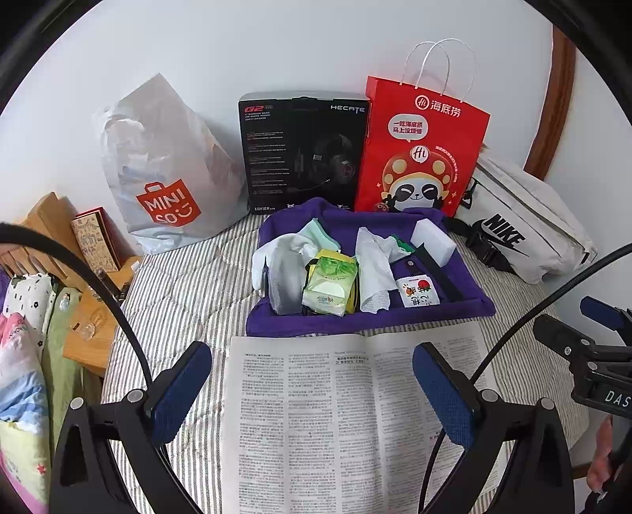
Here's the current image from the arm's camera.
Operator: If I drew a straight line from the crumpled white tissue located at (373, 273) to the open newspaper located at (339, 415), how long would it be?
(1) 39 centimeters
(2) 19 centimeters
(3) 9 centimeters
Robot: 2
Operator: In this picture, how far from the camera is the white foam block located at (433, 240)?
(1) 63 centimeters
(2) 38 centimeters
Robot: 2
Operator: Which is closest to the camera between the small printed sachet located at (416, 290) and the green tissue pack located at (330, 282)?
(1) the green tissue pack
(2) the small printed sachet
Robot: 1
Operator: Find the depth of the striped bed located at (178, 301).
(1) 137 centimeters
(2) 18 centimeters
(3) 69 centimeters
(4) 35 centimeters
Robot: 4
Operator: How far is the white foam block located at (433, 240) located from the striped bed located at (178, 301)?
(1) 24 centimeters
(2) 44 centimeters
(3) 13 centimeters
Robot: 2
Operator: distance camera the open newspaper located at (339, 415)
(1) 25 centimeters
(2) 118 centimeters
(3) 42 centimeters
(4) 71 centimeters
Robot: 1
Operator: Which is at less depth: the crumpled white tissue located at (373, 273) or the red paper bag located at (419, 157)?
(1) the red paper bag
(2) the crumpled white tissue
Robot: 2
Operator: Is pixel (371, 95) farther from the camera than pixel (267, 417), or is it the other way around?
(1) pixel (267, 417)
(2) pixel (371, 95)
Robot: 2
